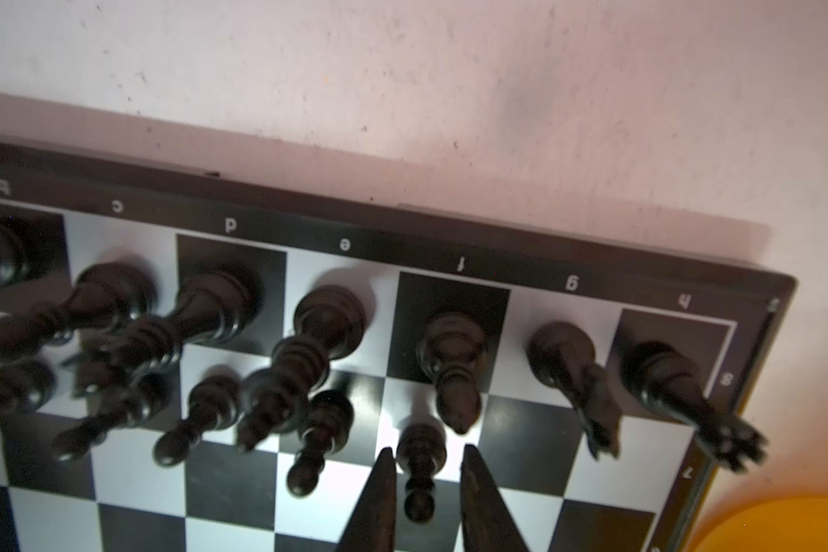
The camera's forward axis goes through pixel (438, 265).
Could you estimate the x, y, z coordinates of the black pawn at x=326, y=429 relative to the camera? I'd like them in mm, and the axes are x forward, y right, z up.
(98, -28, -43)

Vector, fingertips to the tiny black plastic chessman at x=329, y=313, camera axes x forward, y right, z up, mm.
(-7, -23, 40)

